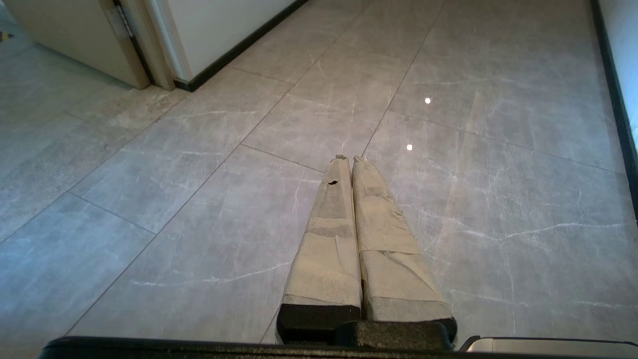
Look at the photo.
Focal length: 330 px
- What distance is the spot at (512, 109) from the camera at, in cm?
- ~130.6 cm
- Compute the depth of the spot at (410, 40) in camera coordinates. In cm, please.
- ~169.6 cm
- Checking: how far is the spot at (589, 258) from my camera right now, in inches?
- ~34.2 in
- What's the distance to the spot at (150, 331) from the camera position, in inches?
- ~29.0 in
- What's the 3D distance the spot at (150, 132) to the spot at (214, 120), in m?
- ~0.233 m
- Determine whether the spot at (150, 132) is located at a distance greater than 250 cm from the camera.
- No
